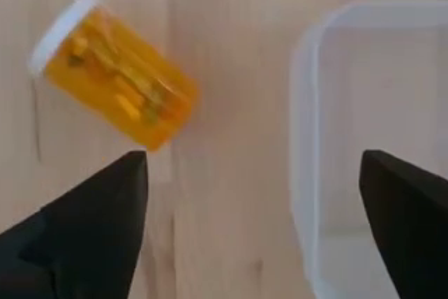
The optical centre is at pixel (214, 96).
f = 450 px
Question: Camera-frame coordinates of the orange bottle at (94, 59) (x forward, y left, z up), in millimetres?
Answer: 188, 50, 15

